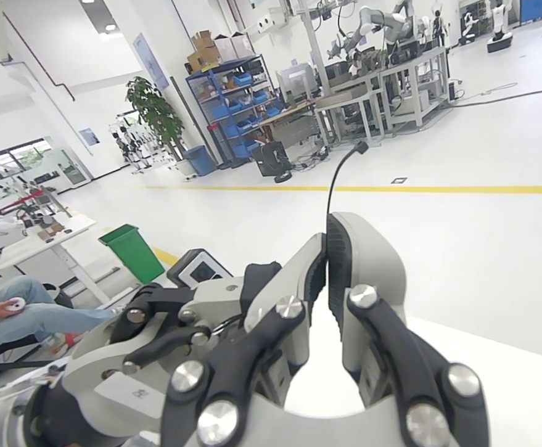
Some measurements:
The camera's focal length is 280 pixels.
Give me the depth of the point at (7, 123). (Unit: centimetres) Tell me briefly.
The range from the camera to the point at (7, 123) is 651.4cm.
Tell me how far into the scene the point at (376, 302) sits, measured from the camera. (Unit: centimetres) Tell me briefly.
The distance between the lens and the point at (376, 302) is 7.6cm.
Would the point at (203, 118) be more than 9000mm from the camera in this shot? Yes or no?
No.
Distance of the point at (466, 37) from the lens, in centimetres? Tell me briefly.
The estimated depth of the point at (466, 37) from the camera is 494.4cm.
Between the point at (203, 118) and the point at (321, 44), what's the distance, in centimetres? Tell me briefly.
The 3D distance between the point at (203, 118) and the point at (321, 44) comes to 214.7cm.
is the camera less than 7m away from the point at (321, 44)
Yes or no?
Yes.
